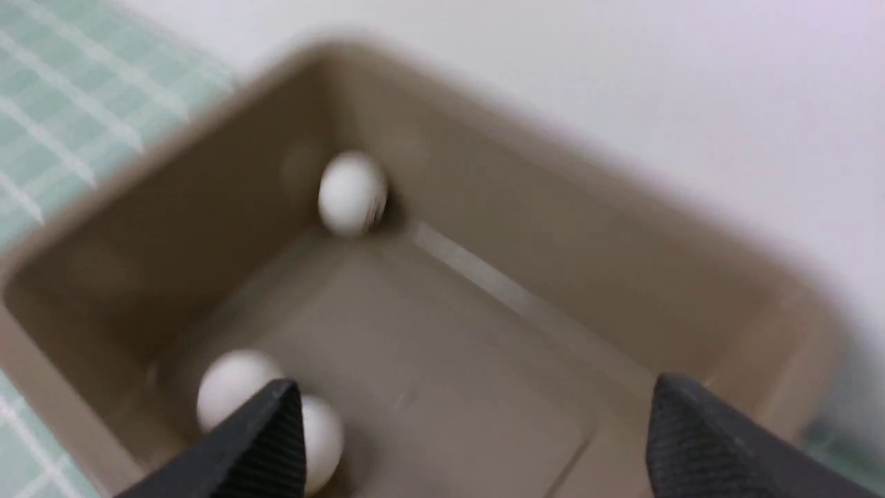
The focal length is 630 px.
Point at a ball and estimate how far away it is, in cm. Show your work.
Location: (355, 182)
Edge pixels: (346, 237), (360, 152)
Span in the image = √((360 − 346)² + (237 − 152)²) = 86 px
True span ≈ 4.8 cm
Depth = focal length × true span ÷ span in the image = 630 × 4.8 ÷ 86 = 35.2 cm
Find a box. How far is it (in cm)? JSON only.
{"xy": [484, 327], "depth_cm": 31.2}
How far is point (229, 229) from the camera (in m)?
0.327
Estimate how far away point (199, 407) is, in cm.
29.2
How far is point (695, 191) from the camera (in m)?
0.264
